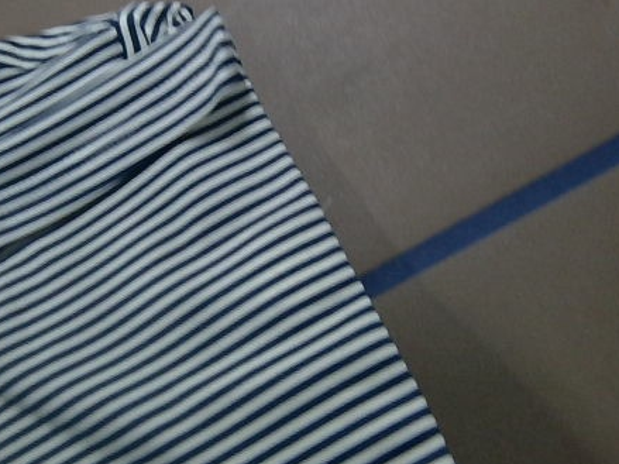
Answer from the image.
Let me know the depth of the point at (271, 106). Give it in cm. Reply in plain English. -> 26.7 cm or so.
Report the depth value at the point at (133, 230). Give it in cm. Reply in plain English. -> Somewhere near 25.0 cm.
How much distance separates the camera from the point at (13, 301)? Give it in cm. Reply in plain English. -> I'd estimate 25.1 cm.
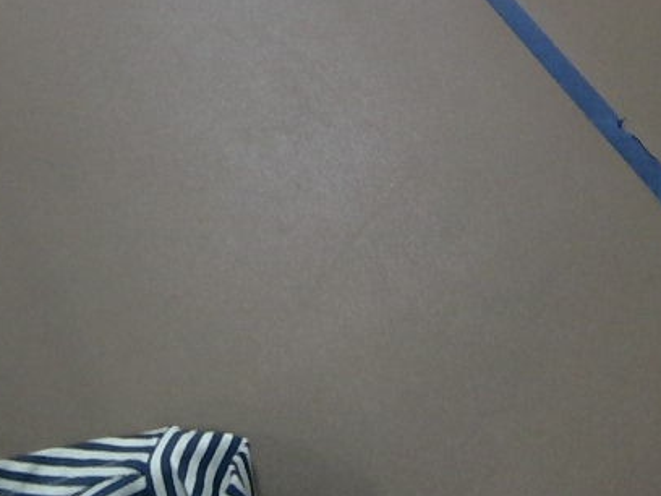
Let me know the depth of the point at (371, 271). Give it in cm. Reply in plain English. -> 27.3 cm or so.
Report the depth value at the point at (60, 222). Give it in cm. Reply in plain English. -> Somewhere near 28.7 cm.
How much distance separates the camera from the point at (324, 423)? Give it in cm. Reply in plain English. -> I'd estimate 25.3 cm.
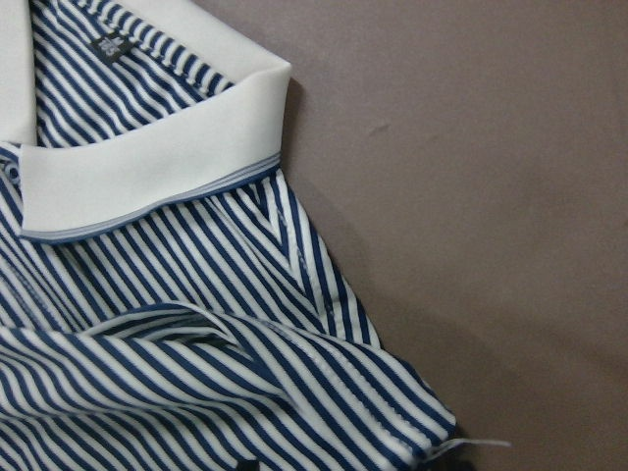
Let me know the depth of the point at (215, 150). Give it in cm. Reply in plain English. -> 18.0 cm or so.
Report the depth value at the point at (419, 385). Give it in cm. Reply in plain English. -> Somewhere near 15.5 cm.
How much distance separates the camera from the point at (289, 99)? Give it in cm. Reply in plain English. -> I'd estimate 18.8 cm.
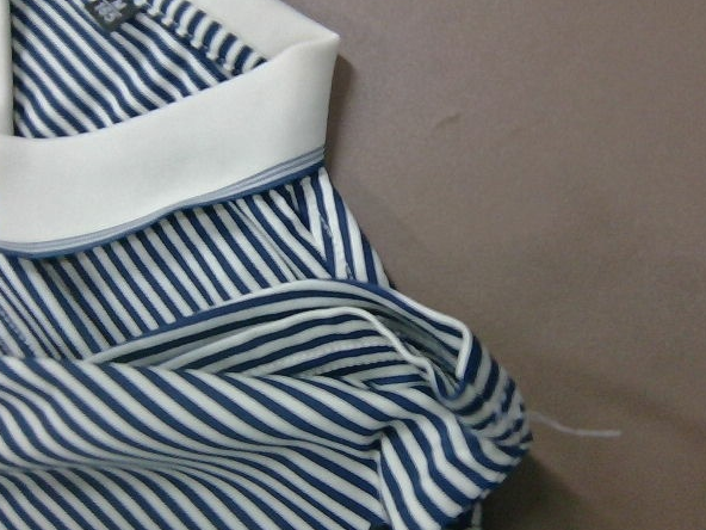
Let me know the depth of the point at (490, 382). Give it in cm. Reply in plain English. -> 13.9 cm or so.
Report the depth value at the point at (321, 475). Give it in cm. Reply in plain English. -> Somewhere near 16.3 cm.
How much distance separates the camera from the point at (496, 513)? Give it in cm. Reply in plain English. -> I'd estimate 16.2 cm.
